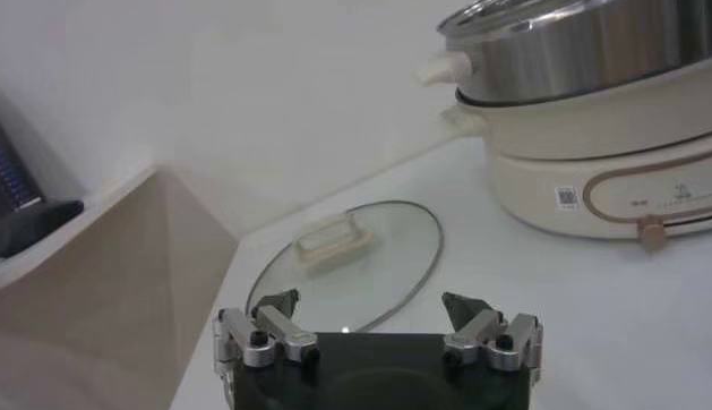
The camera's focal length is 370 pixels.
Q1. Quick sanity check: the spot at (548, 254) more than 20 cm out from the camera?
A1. Yes.

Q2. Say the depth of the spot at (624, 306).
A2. It's 27.8 cm away.

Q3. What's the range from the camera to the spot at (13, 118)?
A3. It's 63.2 cm away.

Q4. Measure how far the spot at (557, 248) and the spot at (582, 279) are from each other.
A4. Roughly 4.7 cm in a straight line.

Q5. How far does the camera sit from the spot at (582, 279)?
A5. Roughly 31.4 cm from the viewpoint.

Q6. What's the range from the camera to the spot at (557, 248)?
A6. It's about 35.6 cm away.

